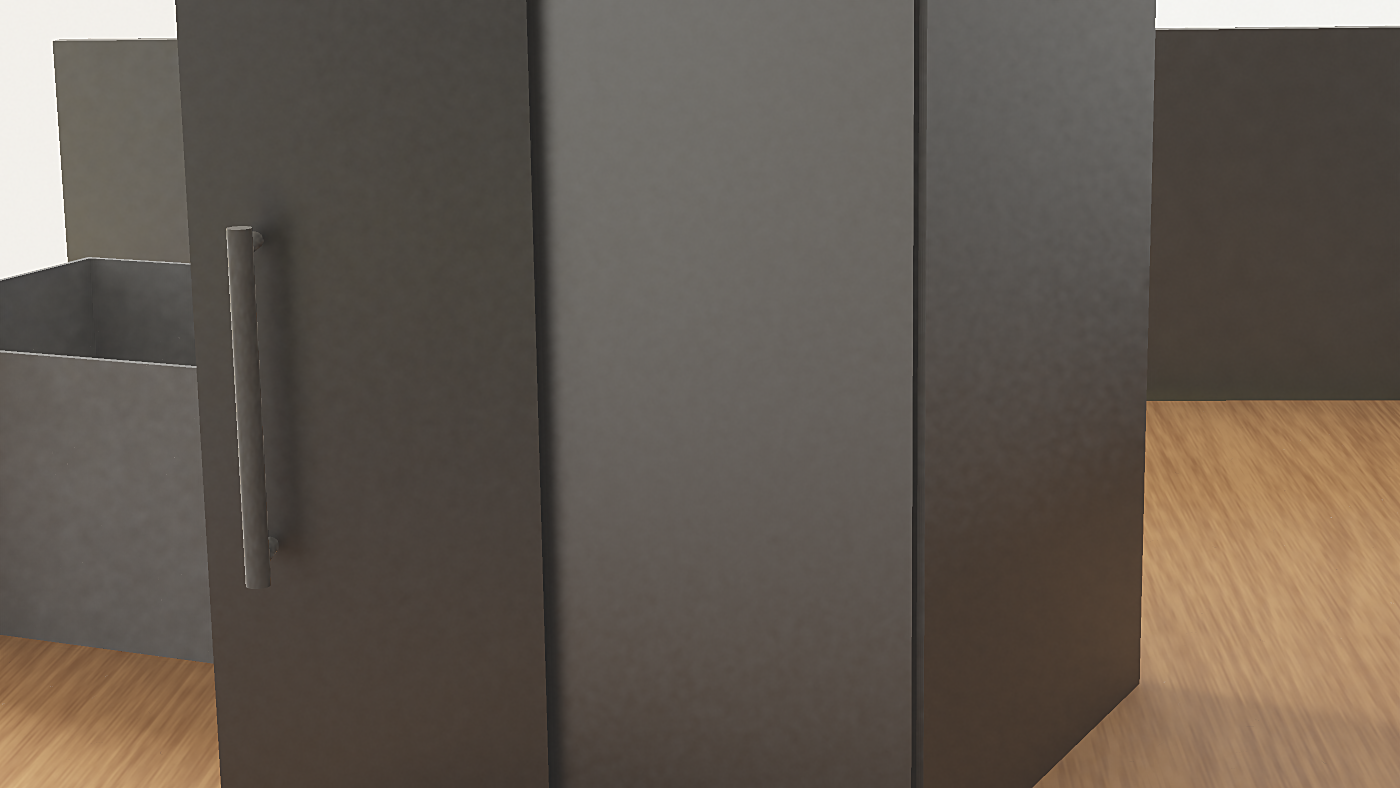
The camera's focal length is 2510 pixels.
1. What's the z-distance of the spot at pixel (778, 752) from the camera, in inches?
around 43.6 inches
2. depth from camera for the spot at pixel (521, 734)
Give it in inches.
around 45.4 inches
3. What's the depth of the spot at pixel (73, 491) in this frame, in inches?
around 56.3 inches
